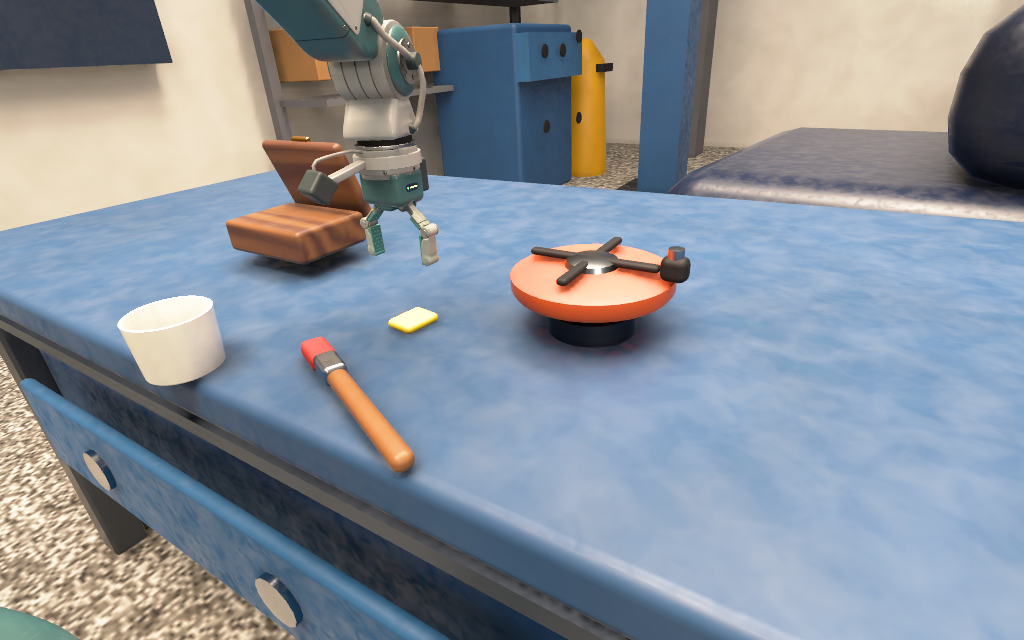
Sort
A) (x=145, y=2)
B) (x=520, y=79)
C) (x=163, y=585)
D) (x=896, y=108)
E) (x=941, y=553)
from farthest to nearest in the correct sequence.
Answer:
(x=896, y=108) > (x=520, y=79) > (x=145, y=2) > (x=163, y=585) > (x=941, y=553)

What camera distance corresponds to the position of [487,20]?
5779mm

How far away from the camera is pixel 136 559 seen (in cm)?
140.5

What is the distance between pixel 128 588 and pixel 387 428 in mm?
1361

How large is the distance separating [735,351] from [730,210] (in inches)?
21.74

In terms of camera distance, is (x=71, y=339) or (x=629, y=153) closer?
(x=71, y=339)

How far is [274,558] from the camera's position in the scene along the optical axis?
2.134ft

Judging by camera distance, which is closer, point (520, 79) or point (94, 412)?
point (94, 412)

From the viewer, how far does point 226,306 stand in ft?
2.378

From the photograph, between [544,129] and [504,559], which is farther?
[544,129]

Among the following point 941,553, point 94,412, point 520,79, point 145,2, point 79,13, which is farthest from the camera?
point 520,79

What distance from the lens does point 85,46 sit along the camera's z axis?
9.100 feet

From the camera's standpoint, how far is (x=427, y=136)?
5.345 metres

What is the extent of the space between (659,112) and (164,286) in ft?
12.551

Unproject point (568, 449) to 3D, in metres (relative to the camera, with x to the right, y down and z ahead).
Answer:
(0.045, 0.104, 0.427)

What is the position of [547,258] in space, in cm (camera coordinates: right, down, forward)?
(4.1, -7.1, 61.3)

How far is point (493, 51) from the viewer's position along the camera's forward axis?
4.099m

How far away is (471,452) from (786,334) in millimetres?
370

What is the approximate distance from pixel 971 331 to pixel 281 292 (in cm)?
83.5

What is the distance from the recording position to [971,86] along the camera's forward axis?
1468mm

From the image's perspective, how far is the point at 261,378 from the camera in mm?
551

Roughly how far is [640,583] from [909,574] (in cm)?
15.6

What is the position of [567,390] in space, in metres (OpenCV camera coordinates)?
(0.052, 0.066, 0.502)
